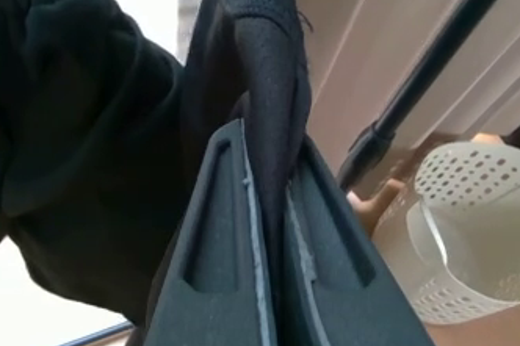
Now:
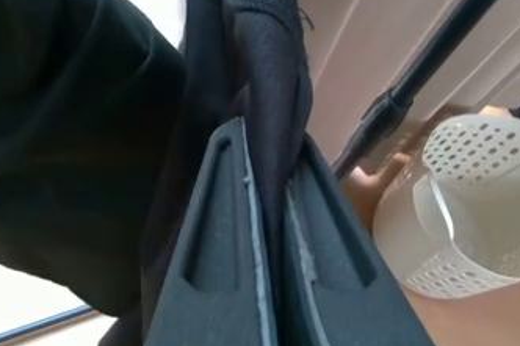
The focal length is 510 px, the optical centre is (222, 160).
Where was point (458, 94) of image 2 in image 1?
[445, 122]
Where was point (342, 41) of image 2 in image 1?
[332, 76]
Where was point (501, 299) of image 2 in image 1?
[499, 324]
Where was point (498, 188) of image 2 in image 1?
[492, 213]
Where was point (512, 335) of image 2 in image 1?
out of view
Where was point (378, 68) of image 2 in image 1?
[368, 100]
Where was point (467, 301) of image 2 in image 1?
[465, 326]
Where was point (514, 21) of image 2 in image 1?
[496, 54]
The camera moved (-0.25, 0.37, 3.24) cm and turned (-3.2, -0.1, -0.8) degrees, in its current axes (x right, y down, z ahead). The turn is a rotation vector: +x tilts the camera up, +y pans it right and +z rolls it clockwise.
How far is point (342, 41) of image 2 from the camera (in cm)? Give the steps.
Match in image 1: (332, 76)
Lens distortion: small
With the camera's turn undone = (332, 76) rotated by (3.2, 0.1, 0.8) degrees = (335, 48)
Parallax in x = 335 - 342 = -7 px, too small to triangulate
Depth by eye ≈ 78.0 cm
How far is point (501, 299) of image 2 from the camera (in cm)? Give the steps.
Match in image 1: (499, 324)
Lens distortion: small
With the camera's turn undone = (499, 324) rotated by (3.2, 0.1, 0.8) degrees = (494, 297)
Parallax in x = 494 - 501 = -7 px, too small to triangulate
Depth by eye ≈ 127.5 cm
